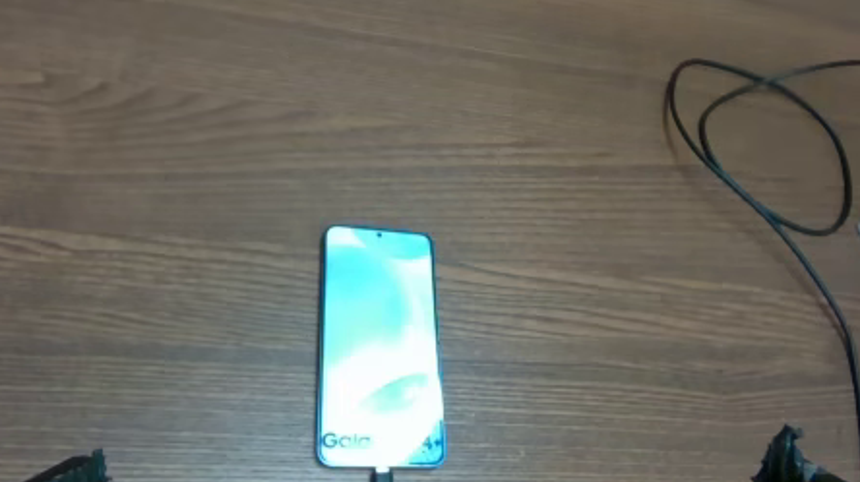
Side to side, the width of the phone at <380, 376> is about 7.3 cm.
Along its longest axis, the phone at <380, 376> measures 15.5 cm.
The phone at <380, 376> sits 38.3 cm from the camera.
